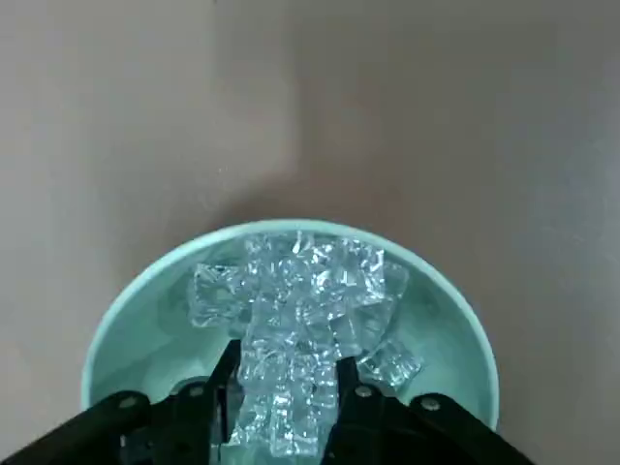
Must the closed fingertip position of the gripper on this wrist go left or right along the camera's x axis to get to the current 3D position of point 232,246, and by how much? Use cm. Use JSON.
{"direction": "left", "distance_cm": 2.0}

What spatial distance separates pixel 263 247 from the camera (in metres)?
0.14

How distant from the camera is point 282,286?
0.482 ft

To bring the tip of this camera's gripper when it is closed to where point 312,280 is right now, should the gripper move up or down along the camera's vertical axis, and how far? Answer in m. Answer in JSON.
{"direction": "up", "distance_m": 0.034}

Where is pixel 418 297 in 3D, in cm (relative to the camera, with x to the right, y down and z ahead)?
(3.9, 2.2, 13.9)

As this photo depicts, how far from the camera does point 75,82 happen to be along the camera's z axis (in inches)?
5.66

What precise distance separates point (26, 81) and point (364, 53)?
0.428 ft

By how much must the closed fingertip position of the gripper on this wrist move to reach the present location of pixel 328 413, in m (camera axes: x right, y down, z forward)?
(0.015, 0.023, 0.001)

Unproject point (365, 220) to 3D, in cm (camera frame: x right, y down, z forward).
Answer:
(2.3, -0.7, 15.9)

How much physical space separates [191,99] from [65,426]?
115 millimetres

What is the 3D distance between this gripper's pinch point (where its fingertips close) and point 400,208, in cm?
7.8

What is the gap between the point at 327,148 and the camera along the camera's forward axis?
152 mm

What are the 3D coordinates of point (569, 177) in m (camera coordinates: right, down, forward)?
(0.108, -0.025, 0.157)

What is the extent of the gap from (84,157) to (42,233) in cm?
3.9

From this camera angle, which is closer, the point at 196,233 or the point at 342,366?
the point at 342,366

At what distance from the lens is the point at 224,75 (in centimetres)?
14.4

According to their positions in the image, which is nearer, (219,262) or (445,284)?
(445,284)

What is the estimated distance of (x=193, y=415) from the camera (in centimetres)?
9.5

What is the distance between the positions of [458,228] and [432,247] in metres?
0.01

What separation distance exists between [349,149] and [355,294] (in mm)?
58

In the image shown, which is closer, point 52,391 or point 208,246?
point 208,246

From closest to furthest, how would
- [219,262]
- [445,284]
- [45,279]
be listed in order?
1. [445,284]
2. [219,262]
3. [45,279]

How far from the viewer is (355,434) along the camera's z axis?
8.2 cm

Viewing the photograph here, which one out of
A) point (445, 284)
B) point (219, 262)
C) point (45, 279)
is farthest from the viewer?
point (45, 279)

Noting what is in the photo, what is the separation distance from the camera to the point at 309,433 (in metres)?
0.16

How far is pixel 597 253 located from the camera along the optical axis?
165 mm

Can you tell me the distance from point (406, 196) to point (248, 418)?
0.12 meters
